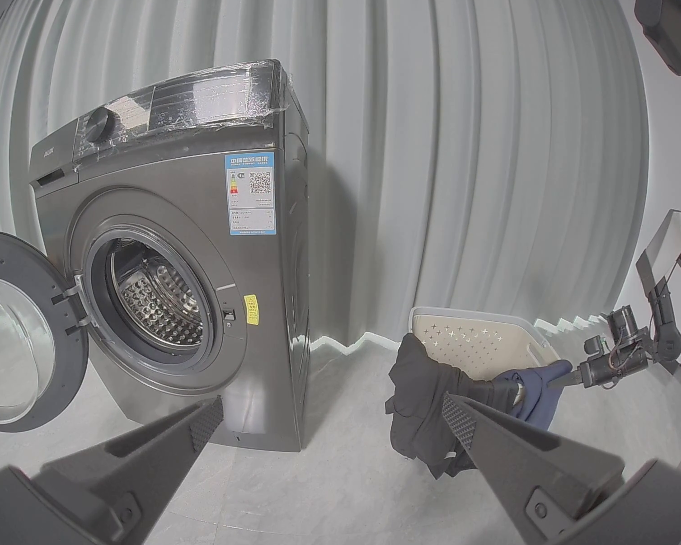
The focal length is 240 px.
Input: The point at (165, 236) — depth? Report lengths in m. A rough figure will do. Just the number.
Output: 0.32
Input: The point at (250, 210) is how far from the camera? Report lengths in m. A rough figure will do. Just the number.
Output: 0.30
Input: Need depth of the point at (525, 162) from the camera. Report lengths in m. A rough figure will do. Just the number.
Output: 0.82
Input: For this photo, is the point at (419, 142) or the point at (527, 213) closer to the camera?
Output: point at (419, 142)
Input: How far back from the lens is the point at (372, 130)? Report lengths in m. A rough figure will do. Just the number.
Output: 0.74
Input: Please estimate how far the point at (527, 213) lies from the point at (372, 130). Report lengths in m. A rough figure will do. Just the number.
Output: 0.77
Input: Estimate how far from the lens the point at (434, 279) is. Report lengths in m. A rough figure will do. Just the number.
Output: 0.98
